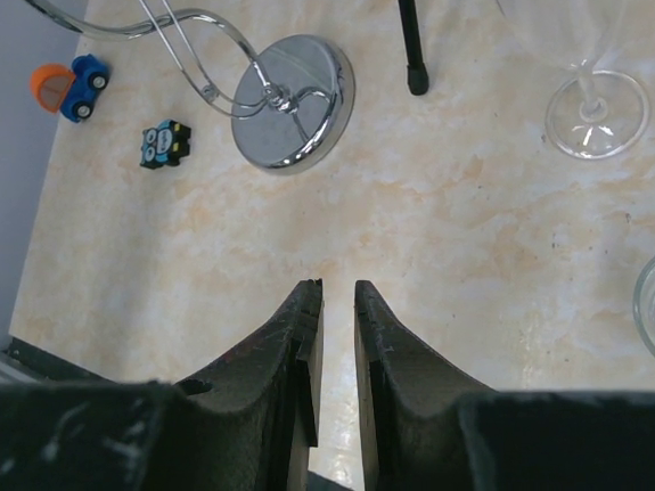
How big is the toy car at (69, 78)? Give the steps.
Actual size ~ 9.1 cm
Endpoints: (52, 112), (82, 56)
Apparent size = sqrt((82 - 52)**2 + (112 - 56)**2) = 64 px
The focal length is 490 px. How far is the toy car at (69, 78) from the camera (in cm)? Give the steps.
Depth = focal length * actual size / apparent size = 490 * 9.1 / 64 = 69.7 cm
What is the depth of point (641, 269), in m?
0.329
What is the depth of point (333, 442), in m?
0.423
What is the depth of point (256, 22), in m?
0.570
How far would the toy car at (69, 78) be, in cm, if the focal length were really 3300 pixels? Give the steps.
Depth = focal length * actual size / apparent size = 3300 * 9.1 / 64 = 469.2 cm
